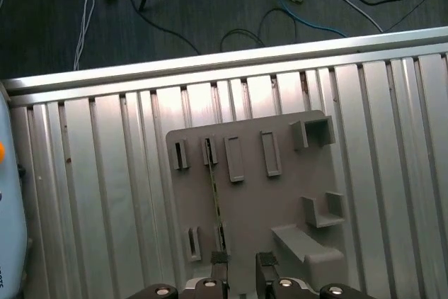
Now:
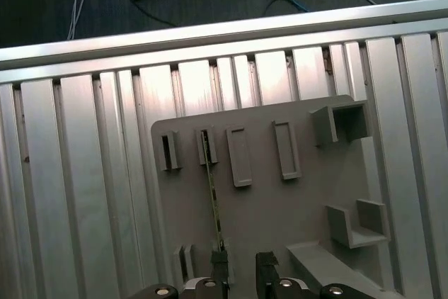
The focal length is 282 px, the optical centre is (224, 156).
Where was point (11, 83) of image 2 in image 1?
[57, 101]
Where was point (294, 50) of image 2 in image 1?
[278, 75]
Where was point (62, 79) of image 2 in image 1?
[96, 98]
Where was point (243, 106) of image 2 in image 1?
[237, 119]
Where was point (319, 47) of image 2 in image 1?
[297, 72]
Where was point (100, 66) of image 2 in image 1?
[126, 88]
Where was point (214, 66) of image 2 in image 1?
[215, 86]
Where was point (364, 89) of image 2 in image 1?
[332, 105]
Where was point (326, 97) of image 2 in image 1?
[302, 112]
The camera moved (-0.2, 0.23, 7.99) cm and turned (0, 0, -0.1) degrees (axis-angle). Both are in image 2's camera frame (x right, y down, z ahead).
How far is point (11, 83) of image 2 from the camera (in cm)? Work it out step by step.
Match in image 1: (57, 101)
Lens distortion: small
With the camera's turn undone = (57, 101) rotated by (0, 0, 0.1) degrees = (57, 101)
Parallax in x = 57 - 11 = 46 px
Pixels from centre = 57 - 224 = -167 px
Depth = (focal length * move right - pixels from centre * move ahead) / parallax = (282 * (-0.2) - (-167) * 7.99) / 46 = (-56.4 - (-1334.33)) / 46 = 1277.93 / 46 = 27.8 cm
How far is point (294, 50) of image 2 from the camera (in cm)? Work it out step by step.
Match in image 1: (278, 75)
Lens distortion: small
With the camera's turn undone = (278, 75) rotated by (0, 0, 0.1) degrees = (278, 75)
Parallax in y = 75 - 50 = 25 px
Pixels from centre = 75 - 156 = -81 px
Depth = (focal length * move down - pixels from centre * move ahead) / parallax = (282 * 0.23 - (-81) * 7.99) / 25 = (64.86 - (-647.19)) / 25 = 712.05 / 25 = 28.5 cm
